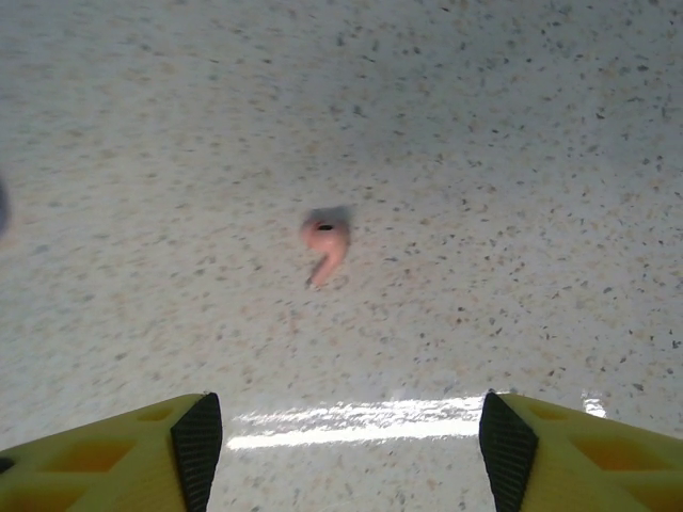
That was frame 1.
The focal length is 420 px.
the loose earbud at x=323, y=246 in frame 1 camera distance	7 inches
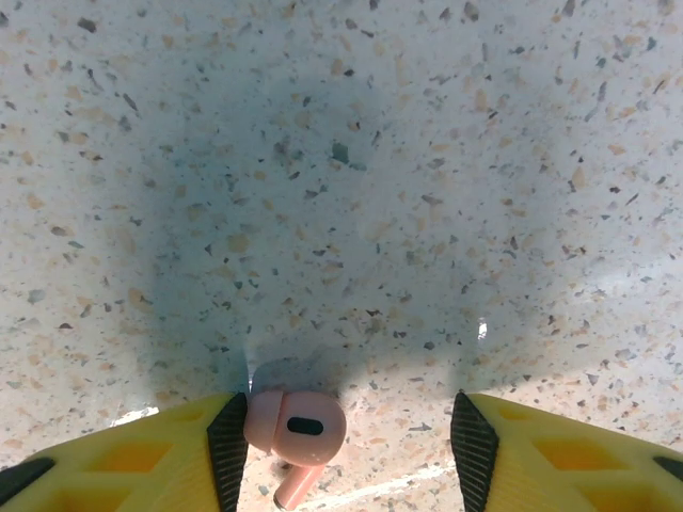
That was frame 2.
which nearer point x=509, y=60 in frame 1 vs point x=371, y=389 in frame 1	point x=509, y=60 in frame 1
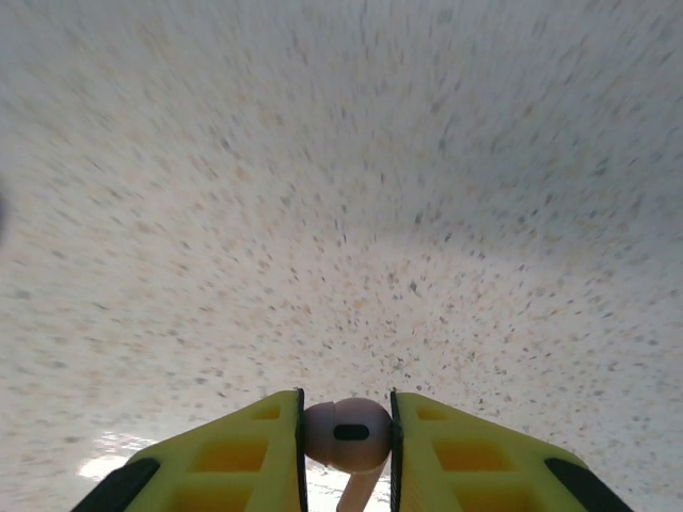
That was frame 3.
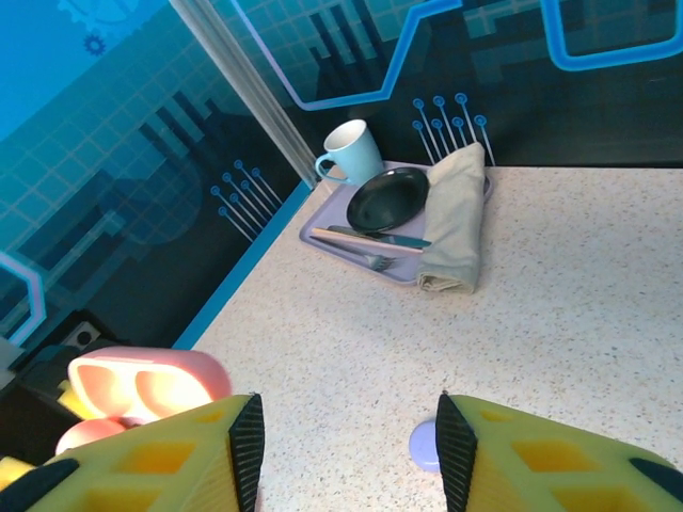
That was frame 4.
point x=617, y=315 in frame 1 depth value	7 inches
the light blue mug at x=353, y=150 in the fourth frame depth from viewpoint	28 inches
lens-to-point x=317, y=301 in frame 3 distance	8 inches
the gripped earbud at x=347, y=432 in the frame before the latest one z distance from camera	3 inches
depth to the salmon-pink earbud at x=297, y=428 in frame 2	3 inches
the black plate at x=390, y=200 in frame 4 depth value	28 inches
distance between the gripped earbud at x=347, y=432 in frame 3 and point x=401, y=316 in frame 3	5 inches
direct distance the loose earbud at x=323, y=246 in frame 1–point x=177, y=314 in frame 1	4 inches
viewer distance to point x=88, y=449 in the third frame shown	8 inches
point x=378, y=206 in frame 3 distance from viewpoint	8 inches
